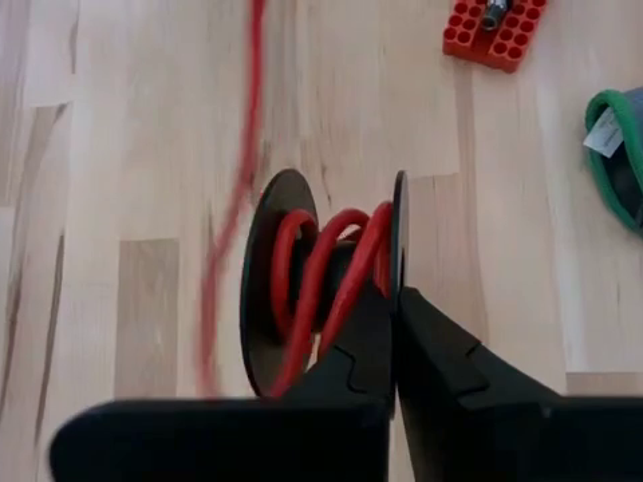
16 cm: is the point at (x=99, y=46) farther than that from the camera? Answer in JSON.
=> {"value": true}
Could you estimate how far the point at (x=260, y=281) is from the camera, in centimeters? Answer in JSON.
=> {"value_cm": 10.7}
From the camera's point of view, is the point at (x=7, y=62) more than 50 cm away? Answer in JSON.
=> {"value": false}
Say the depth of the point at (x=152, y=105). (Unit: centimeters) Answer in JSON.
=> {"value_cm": 29.8}
